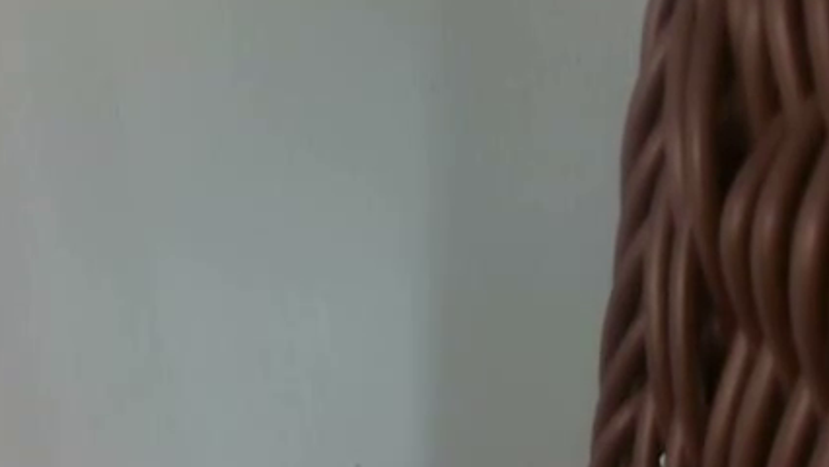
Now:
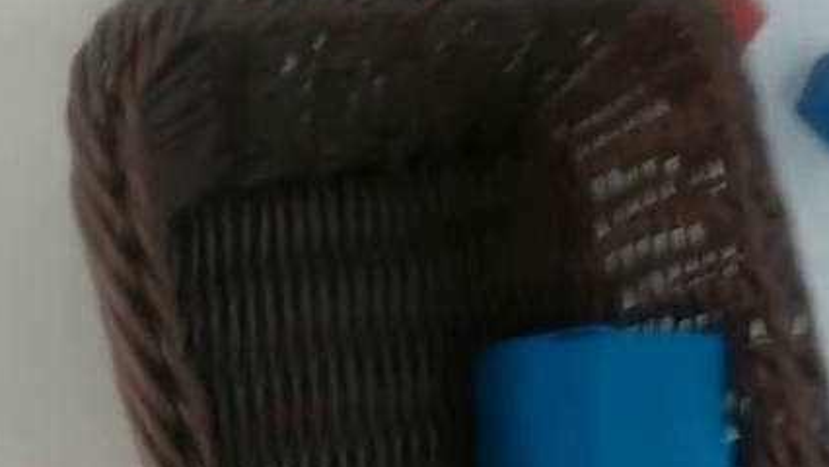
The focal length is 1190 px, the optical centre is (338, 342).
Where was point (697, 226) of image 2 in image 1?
out of view
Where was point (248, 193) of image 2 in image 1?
out of view
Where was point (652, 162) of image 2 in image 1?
out of view
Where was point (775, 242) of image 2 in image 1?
out of view
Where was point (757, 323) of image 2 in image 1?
out of view
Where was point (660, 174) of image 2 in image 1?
out of view
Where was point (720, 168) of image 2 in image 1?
out of view
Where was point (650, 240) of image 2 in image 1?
out of view
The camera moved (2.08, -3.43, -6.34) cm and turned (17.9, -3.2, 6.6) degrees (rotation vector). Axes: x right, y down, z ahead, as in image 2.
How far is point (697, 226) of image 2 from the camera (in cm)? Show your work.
In image 1: out of view, so can't triangulate
Estimated depth: about 34.3 cm
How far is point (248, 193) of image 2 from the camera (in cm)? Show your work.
In image 1: out of view, so can't triangulate
Estimated depth: about 33.2 cm
